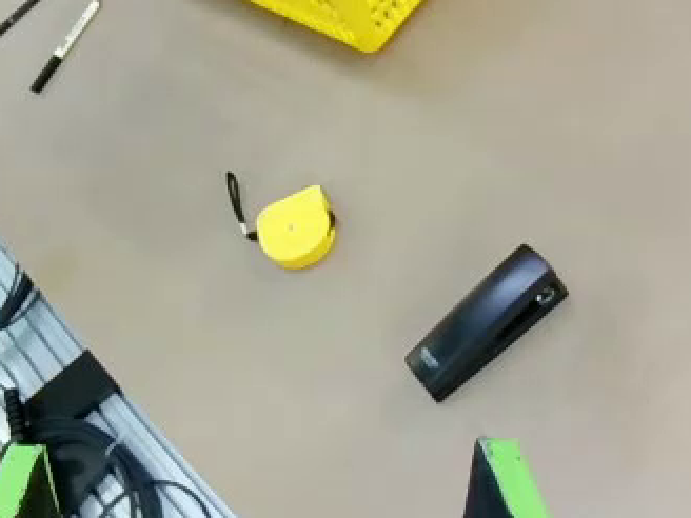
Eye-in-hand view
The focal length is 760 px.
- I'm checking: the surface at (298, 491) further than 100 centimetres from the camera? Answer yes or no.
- no
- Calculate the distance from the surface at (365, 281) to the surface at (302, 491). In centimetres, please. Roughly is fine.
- 16 centimetres
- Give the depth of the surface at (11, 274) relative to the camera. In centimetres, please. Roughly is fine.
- 90 centimetres
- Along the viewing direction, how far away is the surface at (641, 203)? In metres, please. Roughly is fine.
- 0.53 metres
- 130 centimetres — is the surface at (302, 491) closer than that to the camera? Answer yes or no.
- yes
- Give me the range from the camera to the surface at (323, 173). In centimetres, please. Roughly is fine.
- 63 centimetres
